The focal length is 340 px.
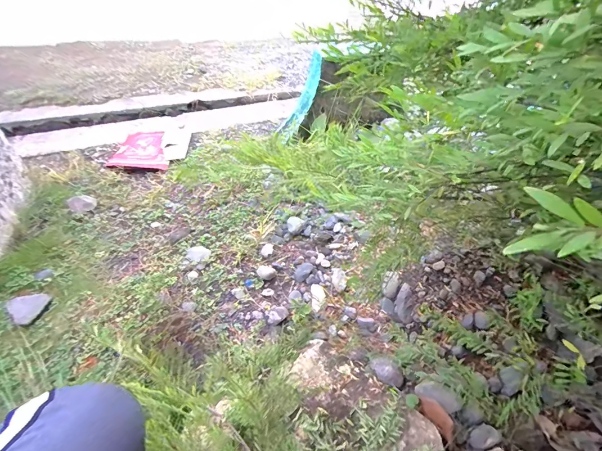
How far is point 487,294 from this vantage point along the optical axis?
75.0 centimetres

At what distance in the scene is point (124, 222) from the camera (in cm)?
100.5

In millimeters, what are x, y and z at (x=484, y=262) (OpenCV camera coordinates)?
(416, 85, 778)

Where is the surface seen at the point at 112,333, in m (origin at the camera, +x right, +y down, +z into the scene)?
(-0.408, 0.233, 0.741)

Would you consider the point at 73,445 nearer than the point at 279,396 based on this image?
Yes

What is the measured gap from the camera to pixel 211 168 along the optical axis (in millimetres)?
1279

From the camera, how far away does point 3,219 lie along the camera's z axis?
827 mm

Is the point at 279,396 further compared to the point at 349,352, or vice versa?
the point at 349,352

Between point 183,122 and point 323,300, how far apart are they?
45.59 inches

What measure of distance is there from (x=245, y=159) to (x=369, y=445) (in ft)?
3.331

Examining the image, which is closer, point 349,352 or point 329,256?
point 349,352

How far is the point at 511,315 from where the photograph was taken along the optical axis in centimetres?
73.0

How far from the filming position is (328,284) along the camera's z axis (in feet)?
2.900

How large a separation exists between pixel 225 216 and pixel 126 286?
350 mm

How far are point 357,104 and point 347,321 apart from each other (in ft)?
2.376

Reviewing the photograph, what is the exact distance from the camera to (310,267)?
924 mm

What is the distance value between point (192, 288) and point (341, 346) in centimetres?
38.3

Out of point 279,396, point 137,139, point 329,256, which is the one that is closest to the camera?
point 279,396

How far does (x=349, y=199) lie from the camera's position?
1.071 metres

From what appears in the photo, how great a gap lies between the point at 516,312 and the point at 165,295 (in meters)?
0.788

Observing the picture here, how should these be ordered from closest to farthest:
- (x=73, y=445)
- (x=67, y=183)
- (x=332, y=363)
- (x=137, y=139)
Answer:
1. (x=73, y=445)
2. (x=332, y=363)
3. (x=67, y=183)
4. (x=137, y=139)

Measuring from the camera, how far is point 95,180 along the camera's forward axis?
3.797ft

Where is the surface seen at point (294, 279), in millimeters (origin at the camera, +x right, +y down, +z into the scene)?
(-17, 143, 913)
